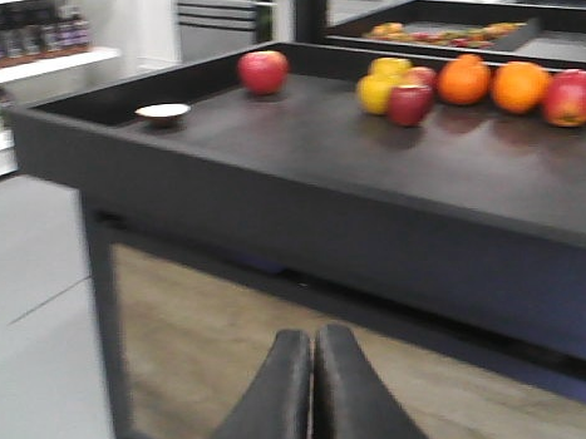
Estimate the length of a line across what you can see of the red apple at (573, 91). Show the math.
Actual size ≈ 9.6 cm
Edges: (573, 69), (573, 126)
Size in the image = 126 − 69 = 57 px
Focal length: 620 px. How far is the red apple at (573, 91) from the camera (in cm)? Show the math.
Distance from the camera = focal length × actual size ÷ size in the image = 620 × 9.6 ÷ 57 = 104.4 cm
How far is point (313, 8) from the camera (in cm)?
145.9
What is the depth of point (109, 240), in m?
1.036
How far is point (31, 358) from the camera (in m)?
1.613
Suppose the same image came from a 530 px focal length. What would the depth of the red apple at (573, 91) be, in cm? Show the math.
Distance from the camera = focal length × actual size ÷ size in the image = 530 × 9.6 ÷ 57 = 89.3 cm
